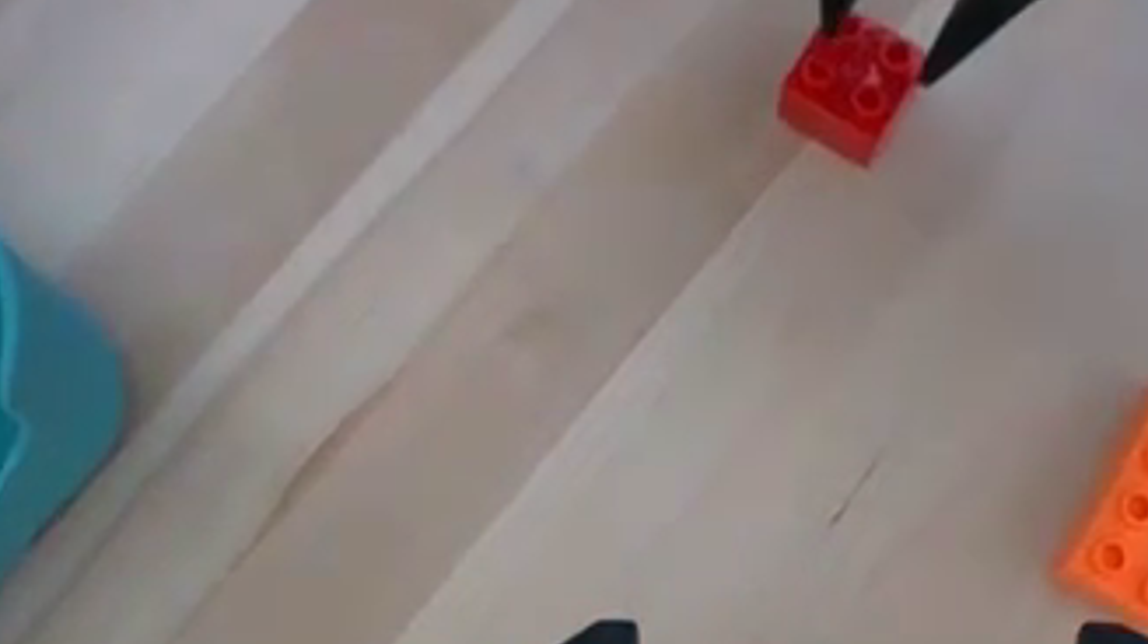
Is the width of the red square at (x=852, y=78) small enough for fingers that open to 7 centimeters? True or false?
True.

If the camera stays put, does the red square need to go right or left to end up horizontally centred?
Left.

